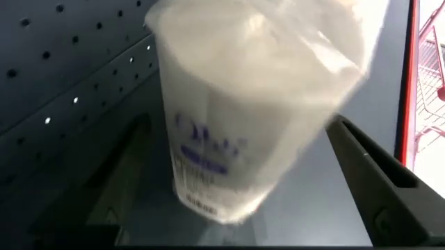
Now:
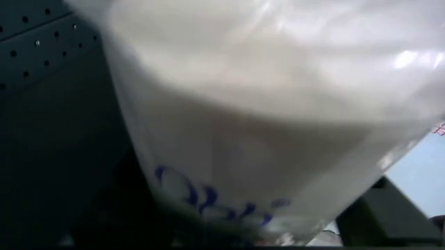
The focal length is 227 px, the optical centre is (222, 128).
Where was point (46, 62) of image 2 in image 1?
[136, 75]
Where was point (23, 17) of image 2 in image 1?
[126, 37]
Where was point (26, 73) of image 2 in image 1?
[121, 88]
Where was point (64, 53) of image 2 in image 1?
[149, 65]
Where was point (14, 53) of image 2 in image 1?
[115, 72]
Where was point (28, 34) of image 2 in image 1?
[126, 52]
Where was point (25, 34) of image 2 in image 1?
[124, 53]
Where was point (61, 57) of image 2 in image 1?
[147, 70]
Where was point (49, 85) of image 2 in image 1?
[139, 99]
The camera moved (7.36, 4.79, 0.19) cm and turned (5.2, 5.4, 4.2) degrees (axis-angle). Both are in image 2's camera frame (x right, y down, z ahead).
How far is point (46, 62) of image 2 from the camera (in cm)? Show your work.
Match in image 1: (136, 75)
Lens distortion: small
Without the rotation = (136, 75) rotated by (-5.2, -5.4, -4.2) degrees = (109, 102)
Disparity in x = 109 - 46 = 63 px
Pixels from centre = 109 - 222 = -113 px
Depth = (focal length · move right - pixels from centre · move ahead) / disparity = (227 · 7.36 - (-113) · 0.19) / 63 = (1670.72 - (-21.47)) / 63 = 1692.19 / 63 = 26.9 cm
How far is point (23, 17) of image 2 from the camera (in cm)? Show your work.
Match in image 1: (126, 37)
Lens distortion: small
Without the rotation = (126, 37) rotated by (-5.2, -5.4, -4.2) degrees = (97, 65)
Disparity in x = 97 - 23 = 74 px
Pixels from centre = 97 - 222 = -125 px
Depth = (focal length · move right - pixels from centre · move ahead) / disparity = (227 · 7.36 - (-125) · 0.19) / 74 = (1670.72 - (-23.75)) / 74 = 1694.47 / 74 = 22.9 cm
